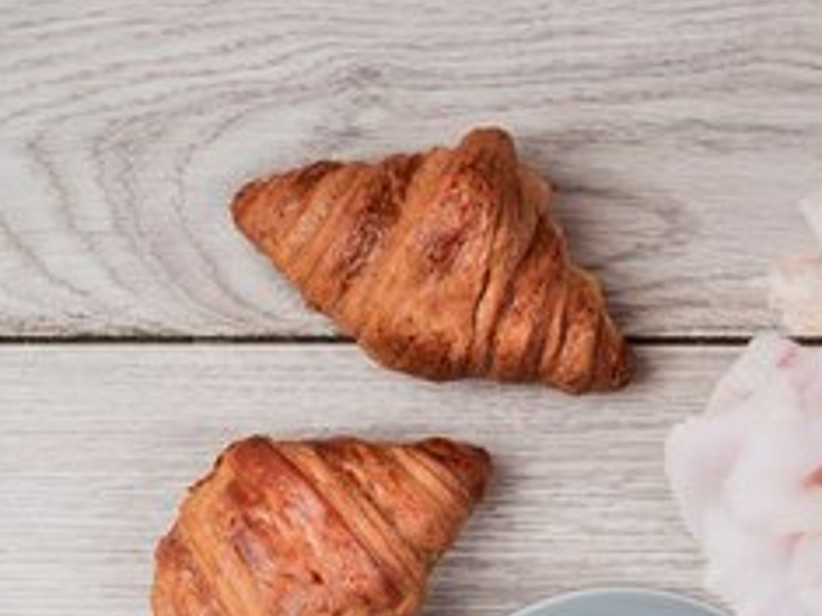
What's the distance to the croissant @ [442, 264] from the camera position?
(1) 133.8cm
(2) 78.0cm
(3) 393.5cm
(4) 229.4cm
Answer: (2)
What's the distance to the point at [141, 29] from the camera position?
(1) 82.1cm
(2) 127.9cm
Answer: (1)
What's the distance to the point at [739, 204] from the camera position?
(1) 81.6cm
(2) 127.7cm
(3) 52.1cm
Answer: (1)
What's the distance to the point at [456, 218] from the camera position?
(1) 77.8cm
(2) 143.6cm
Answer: (1)
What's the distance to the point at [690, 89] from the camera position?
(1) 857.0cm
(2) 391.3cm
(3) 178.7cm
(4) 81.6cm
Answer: (4)
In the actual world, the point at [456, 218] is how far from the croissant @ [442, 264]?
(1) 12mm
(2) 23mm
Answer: (1)
